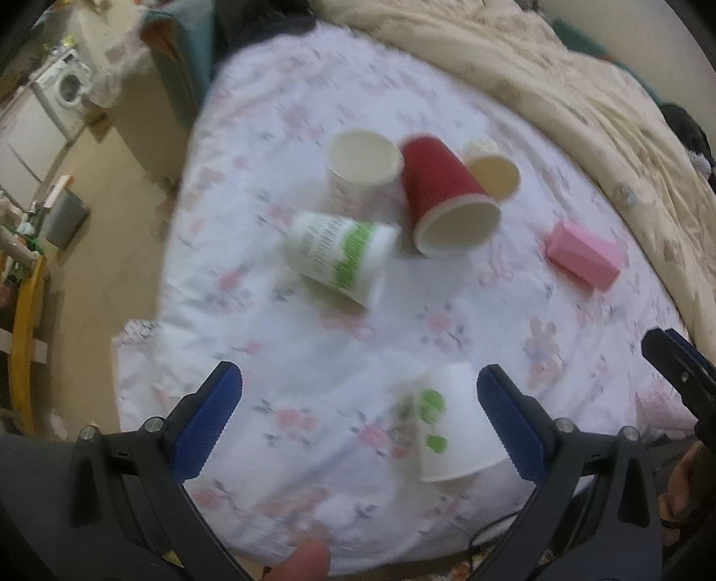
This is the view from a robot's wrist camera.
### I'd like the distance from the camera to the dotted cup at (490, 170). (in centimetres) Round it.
That's 27 centimetres.

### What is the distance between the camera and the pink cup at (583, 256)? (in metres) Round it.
Estimated at 0.25 metres.

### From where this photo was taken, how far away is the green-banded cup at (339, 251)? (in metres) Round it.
Roughly 0.20 metres from the viewpoint.

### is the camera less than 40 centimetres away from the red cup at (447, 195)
yes

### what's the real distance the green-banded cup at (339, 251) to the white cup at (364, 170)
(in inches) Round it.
About 3 inches apart.

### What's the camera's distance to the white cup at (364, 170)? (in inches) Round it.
9 inches from the camera.

